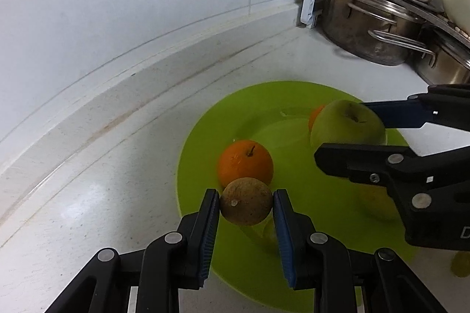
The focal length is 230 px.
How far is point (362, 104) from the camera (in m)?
0.14
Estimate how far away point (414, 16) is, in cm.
25.0
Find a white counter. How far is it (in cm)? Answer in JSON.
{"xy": [107, 183], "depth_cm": 17.6}
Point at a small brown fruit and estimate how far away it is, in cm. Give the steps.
Pixel: (246, 201)
Opposite edges: (246, 177), (246, 226)
Apparent span = 226 - 177 = 49 px
Physical span: about 2.6 cm
Distance from the camera = focal length * physical span / apparent span = 230 * 2.6 / 49 = 12.2 cm
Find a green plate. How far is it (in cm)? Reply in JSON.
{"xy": [211, 123], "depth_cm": 20.0}
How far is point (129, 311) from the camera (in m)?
0.11
